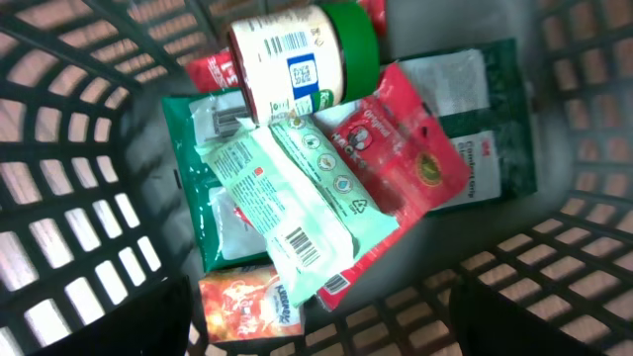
Input: If the gripper stays where it is, which is closer to its fingertips, the pale green wipes pack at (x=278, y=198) or the green-edged package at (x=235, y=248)?
Output: pale green wipes pack
Input: Please identify whether the red packet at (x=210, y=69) or the jar is farther from the gripper's fingertips.
Output: red packet
